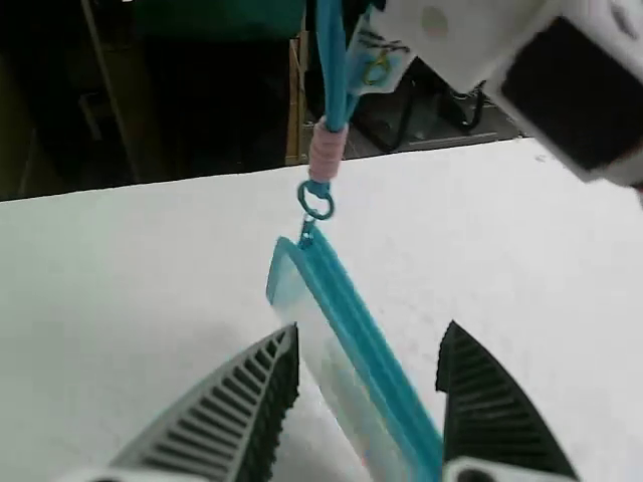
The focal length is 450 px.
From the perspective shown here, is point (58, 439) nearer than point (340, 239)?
Yes

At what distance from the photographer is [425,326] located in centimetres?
43.0

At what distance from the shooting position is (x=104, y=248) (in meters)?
0.482

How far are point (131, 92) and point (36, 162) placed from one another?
18.82 inches

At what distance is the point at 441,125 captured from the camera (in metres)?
2.426

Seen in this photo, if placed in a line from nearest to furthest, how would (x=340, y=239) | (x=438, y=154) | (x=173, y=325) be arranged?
1. (x=173, y=325)
2. (x=340, y=239)
3. (x=438, y=154)

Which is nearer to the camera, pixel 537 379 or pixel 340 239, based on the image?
pixel 537 379

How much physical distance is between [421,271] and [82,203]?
1.302 feet

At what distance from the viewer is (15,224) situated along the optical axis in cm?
50.1

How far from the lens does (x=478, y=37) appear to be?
5.65 inches

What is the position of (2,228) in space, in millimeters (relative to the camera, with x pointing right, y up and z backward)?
(-347, 14, -495)

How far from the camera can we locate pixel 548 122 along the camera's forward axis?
144 millimetres

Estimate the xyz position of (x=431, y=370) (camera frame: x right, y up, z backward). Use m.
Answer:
(0.096, -0.112, -0.396)

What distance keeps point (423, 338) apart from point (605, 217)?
1.088 ft

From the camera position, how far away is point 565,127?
0.142 m

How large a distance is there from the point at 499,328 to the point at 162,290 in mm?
329

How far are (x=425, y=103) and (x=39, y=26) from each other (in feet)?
6.118

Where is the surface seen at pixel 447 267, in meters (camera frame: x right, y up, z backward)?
(0.137, -0.028, -0.492)

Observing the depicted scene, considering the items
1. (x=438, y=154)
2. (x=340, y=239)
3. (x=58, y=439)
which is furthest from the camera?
(x=438, y=154)

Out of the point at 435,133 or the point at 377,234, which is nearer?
the point at 377,234

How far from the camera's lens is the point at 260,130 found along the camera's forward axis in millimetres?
1342

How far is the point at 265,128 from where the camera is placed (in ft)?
4.402

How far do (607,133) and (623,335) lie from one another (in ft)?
1.286
